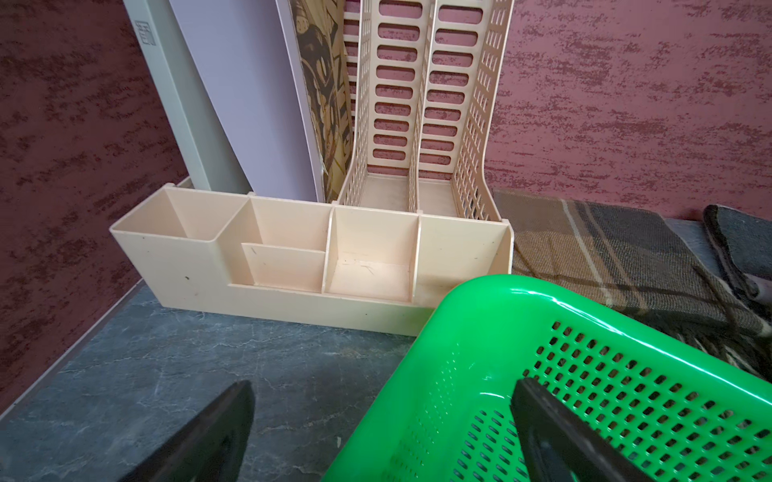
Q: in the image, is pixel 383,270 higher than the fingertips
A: Yes.
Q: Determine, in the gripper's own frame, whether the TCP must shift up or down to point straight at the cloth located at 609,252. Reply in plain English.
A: In the end effector's frame, pointing straight at the cloth located at 609,252 requires the gripper to move down.
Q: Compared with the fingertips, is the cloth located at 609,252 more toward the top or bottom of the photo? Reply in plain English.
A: The cloth located at 609,252 is closer to the top edge than the fingertips.
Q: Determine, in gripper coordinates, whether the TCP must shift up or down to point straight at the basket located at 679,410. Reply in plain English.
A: In the gripper frame, the vertical direction toward the basket located at 679,410 is down.
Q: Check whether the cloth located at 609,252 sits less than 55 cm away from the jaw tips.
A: Yes.
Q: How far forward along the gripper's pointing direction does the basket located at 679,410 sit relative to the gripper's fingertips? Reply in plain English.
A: The fingertips would draw even with the basket located at 679,410 after a forward move of 3.3 cm.
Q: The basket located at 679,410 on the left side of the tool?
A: No.
